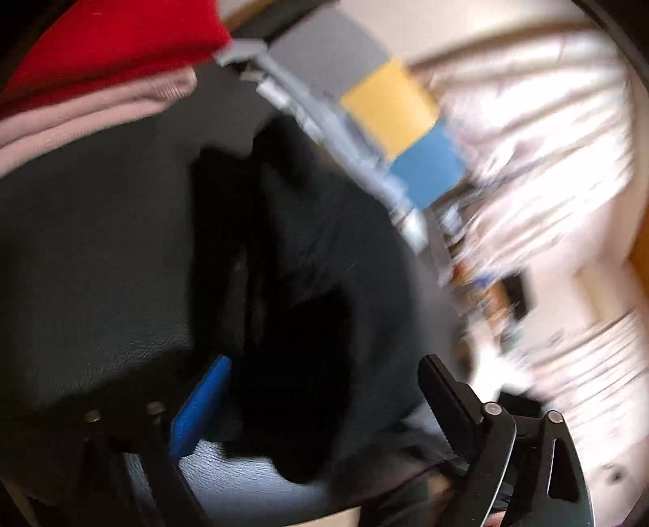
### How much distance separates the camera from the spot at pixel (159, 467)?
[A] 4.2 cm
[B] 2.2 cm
A

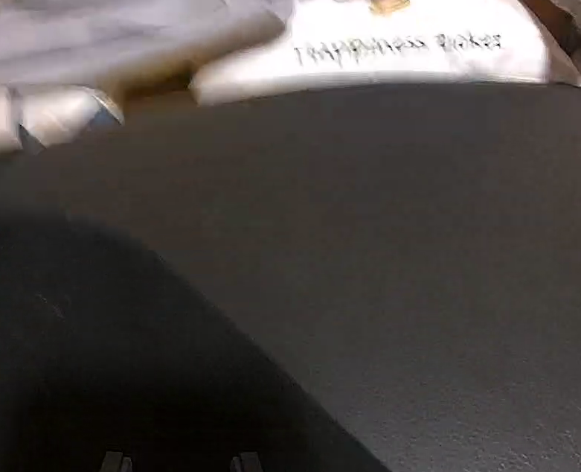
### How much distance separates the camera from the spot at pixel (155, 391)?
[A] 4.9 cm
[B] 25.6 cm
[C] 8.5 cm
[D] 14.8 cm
D

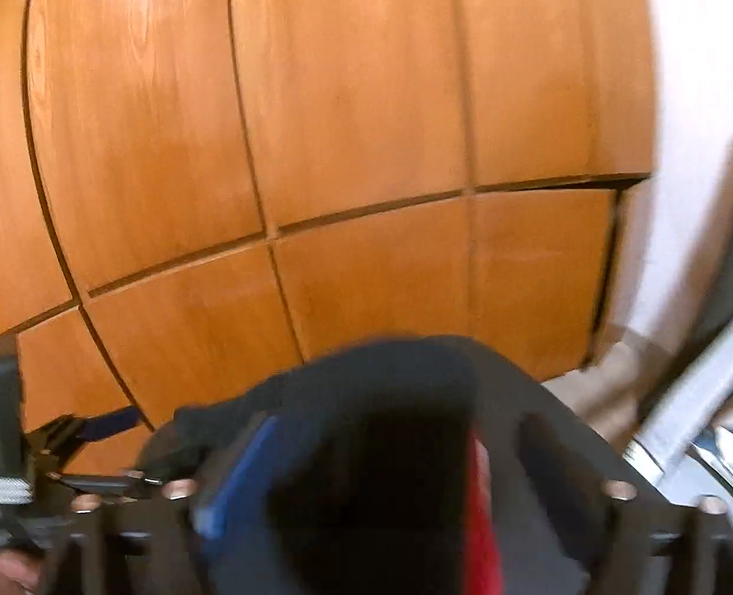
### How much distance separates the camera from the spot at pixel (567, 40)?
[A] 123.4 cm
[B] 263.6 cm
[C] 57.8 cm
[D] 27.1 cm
C

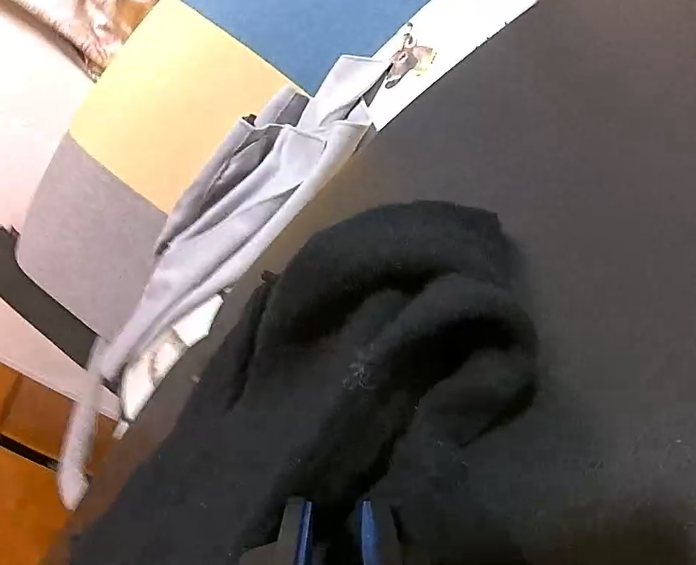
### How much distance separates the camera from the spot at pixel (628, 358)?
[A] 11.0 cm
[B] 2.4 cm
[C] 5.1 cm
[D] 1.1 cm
A

